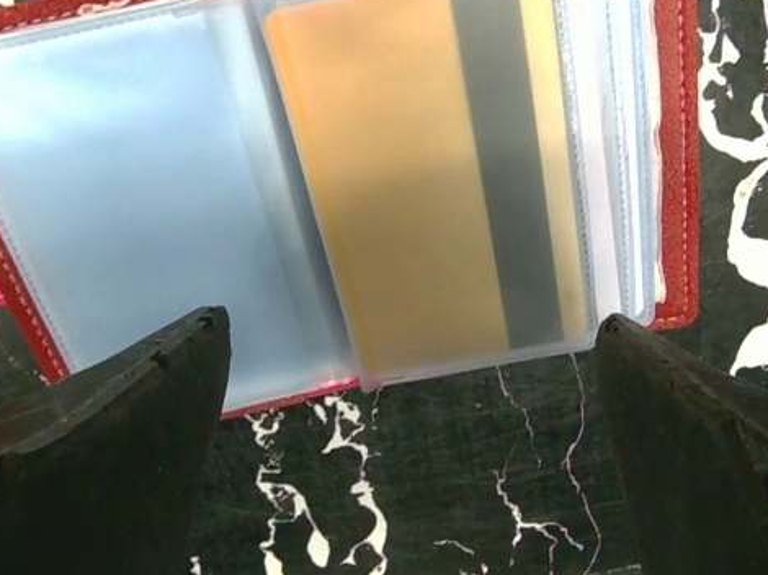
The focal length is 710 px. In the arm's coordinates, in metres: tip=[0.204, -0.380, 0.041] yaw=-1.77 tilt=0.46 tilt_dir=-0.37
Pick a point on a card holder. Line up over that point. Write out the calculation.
Card holder: at (363, 108)
Where the gripper would land: (405, 303)
Gap right in the image: about -0.008 m
Gap up in the image: about 0.045 m
Image right, in the arm's axes = (cos(yaw), sin(yaw)) = (cos(-1.77), sin(-1.77)) = (-0.198, -0.980)
Image up, in the arm's axes = (-sin(yaw), cos(yaw)) = (0.980, -0.198)
Move = gap right * image right + gap up * image up = -0.008 * (-0.198, -0.980) + 0.045 * (0.980, -0.198) = (0.046, -0.001) m
New position = tip + move = (0.204, -0.380) + (0.046, -0.001) = (0.250, -0.381) m
Length of the move = sqrt(0.046^2 + (-0.001)^2) = 0.046 m
Lined up to begin with (within 0.02 m)? 0.046 >= 0.02, so no
